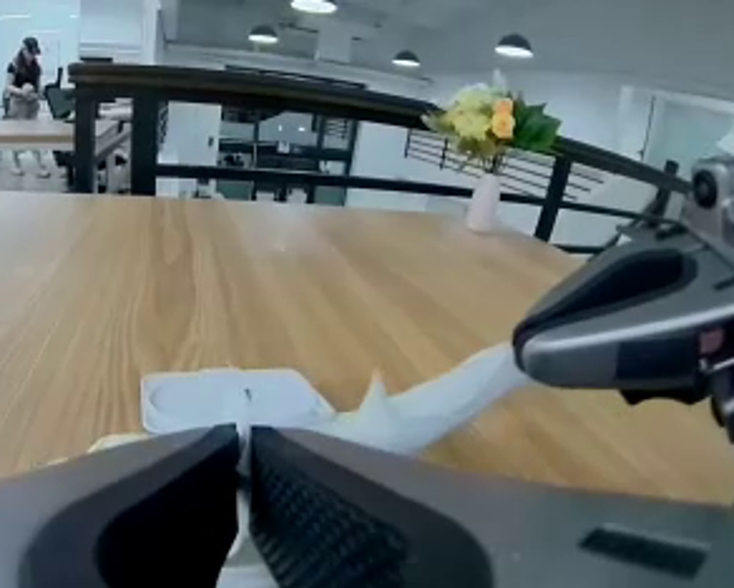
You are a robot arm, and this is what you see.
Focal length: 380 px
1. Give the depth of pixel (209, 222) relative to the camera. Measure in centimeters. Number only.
56.5
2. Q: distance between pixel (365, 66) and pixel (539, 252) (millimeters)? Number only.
7253
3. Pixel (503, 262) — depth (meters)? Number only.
0.702
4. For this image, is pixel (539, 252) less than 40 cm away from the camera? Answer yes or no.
no
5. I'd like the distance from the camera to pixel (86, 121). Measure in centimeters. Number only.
64.6
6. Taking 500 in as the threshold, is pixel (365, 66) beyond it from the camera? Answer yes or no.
no
